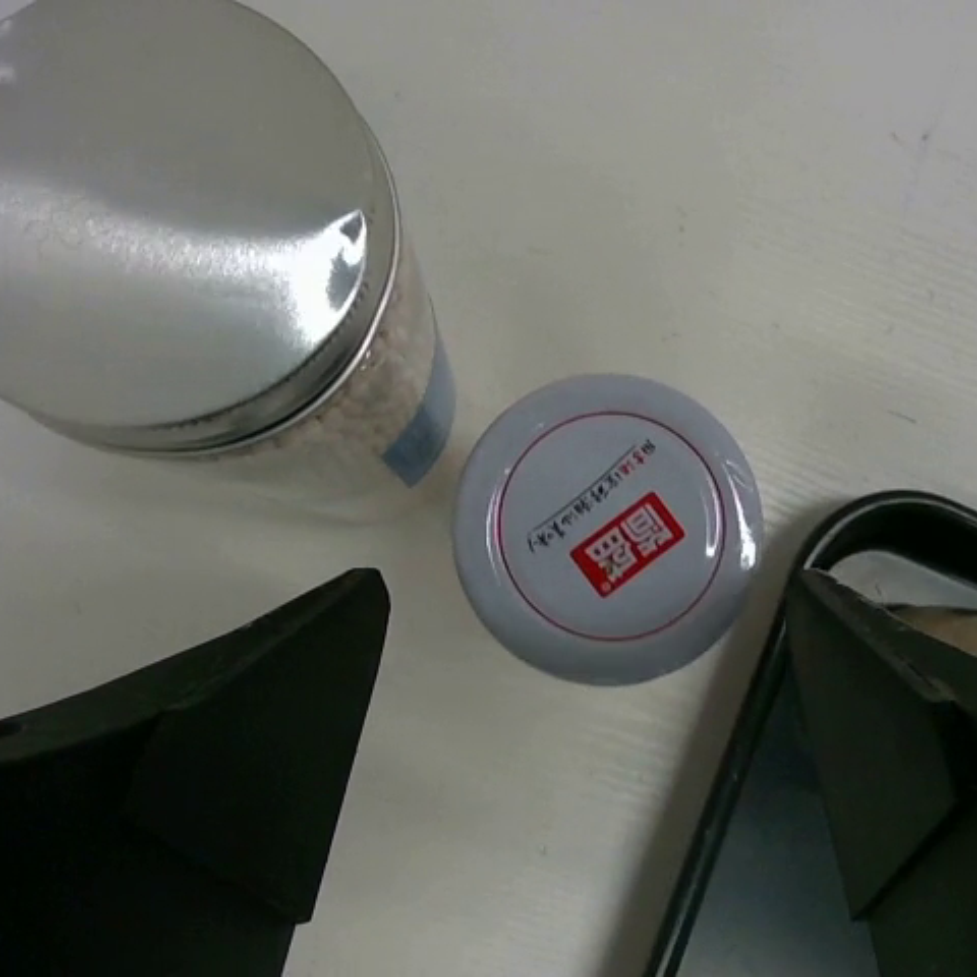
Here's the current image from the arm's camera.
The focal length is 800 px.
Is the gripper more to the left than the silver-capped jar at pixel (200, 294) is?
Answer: No
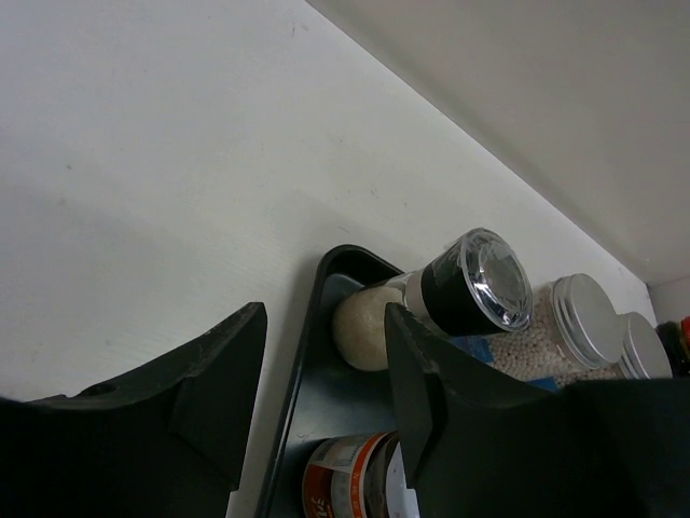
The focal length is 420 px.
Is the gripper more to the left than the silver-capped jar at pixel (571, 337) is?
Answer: Yes
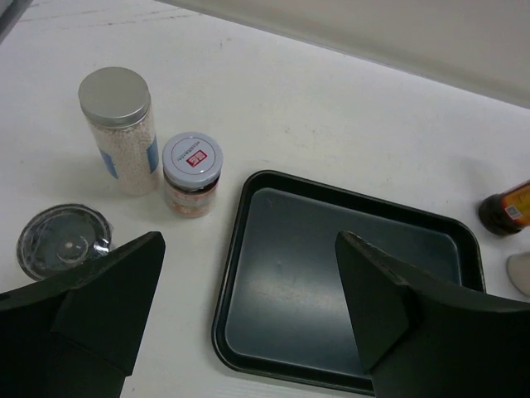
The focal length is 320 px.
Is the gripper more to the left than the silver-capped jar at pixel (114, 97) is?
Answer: No
